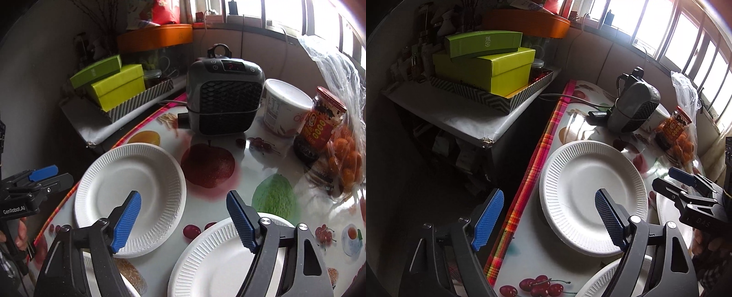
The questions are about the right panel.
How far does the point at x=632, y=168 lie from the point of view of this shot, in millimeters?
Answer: The camera is separated from the point at x=632, y=168 by 211 mm.
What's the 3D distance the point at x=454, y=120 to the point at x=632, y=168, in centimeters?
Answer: Straight-line distance, the point at x=454, y=120 to the point at x=632, y=168: 33.9 cm.
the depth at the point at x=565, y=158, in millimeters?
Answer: The point at x=565, y=158 appears at a camera distance of 199 mm.
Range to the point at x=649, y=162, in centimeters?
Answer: Along the camera's viewing axis, the point at x=649, y=162 is 26.5 cm out.
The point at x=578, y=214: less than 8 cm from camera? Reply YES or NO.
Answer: NO
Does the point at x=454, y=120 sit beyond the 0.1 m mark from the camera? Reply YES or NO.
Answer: YES
